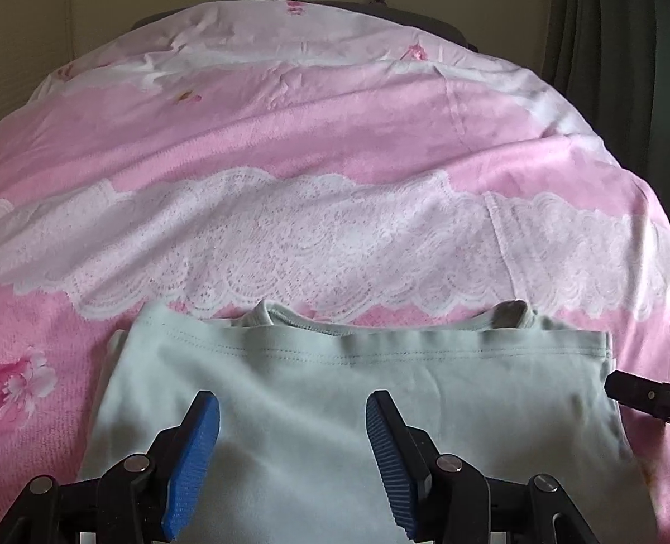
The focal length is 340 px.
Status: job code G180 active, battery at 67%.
**Is the pale grey-green folded cotton garment at (x=353, y=435) in excess of 10 inches from the lens? Write 1 for yes and 0 for no.**
0

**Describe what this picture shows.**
A black gripper with blue pads on its fingers is in front of a pale grey-green piece of clothing or fabric lying on a pink-and-white bedcover, with a dark curtain behind.

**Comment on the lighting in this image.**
The lighting is soft and rather dim, with the background in shadow.

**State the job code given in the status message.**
G180

**I'd like the distance from the camera to pixel (x=169, y=166). I need it in inches. A rough figure will do.**
11 inches

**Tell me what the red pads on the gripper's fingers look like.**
The pads on the gripper's fingers are blue, not red, and they look ridged.

**Depth to pixel (x=99, y=329), please. I need it in inches. A rough figure will do.**
7 inches

